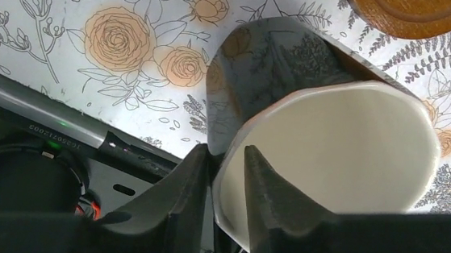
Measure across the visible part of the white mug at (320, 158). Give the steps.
True span: about 8.1 cm
Opposite edges: (212, 185), (434, 131)
Apparent span = sqrt((434 - 212)^2 + (185 - 131)^2) = 228 px
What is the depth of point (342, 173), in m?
0.158
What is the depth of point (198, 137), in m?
0.241
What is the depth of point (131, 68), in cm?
21.0
